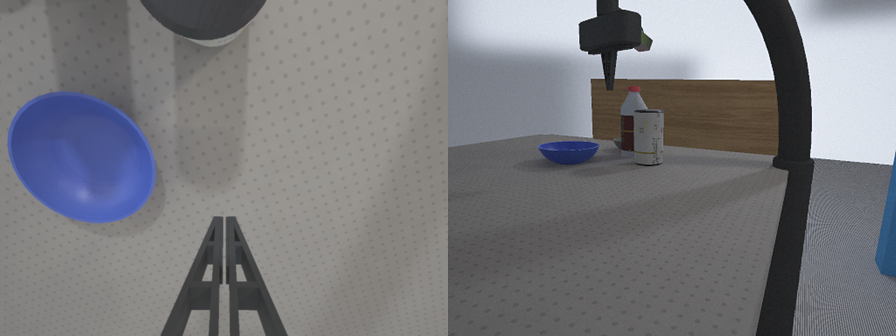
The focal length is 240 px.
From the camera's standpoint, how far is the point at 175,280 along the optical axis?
1.137ft

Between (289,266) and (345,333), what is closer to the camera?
(289,266)

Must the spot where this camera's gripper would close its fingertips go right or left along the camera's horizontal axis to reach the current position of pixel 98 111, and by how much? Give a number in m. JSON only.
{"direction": "left", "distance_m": 0.120}

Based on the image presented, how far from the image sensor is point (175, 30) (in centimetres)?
11.2

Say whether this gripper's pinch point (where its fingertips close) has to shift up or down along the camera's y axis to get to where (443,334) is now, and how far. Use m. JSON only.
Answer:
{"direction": "down", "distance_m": 0.252}

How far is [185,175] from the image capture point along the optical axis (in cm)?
27.7

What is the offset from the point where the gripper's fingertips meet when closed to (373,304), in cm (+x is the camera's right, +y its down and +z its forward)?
(22.7, 18.3, 26.6)

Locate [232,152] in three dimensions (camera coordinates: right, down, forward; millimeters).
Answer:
(9, -17, 265)

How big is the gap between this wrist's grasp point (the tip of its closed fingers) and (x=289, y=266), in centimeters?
27.1

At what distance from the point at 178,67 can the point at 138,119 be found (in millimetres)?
67

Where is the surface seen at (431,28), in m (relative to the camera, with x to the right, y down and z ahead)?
(0.184, -0.123, 0.218)

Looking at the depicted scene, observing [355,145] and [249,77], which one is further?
[355,145]

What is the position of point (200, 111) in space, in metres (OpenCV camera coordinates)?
(-0.024, -0.057, 0.246)

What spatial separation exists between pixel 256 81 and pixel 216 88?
3.9cm

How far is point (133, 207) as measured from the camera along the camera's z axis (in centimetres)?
25.3

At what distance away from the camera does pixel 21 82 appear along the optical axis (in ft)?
0.77

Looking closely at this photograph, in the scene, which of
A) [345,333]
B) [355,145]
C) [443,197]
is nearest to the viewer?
[355,145]

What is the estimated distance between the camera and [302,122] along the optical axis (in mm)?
252

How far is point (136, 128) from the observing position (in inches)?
8.41

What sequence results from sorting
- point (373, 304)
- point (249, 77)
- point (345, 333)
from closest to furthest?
point (249, 77), point (373, 304), point (345, 333)

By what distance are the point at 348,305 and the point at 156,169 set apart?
0.35 meters

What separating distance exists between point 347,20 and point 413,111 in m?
0.12

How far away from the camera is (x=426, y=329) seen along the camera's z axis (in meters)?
0.40

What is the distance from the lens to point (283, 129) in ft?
0.84

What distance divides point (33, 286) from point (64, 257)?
0.263 ft

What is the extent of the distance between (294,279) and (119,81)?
1.096 ft

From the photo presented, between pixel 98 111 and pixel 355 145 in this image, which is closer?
pixel 98 111
